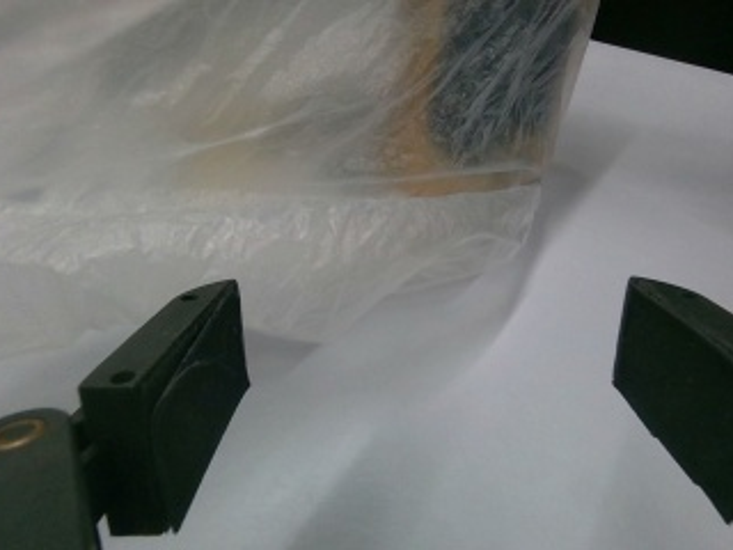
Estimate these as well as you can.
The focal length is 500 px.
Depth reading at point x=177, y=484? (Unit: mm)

Around 70 mm

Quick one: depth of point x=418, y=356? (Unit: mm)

Around 195 mm

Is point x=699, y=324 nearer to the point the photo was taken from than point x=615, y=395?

Yes

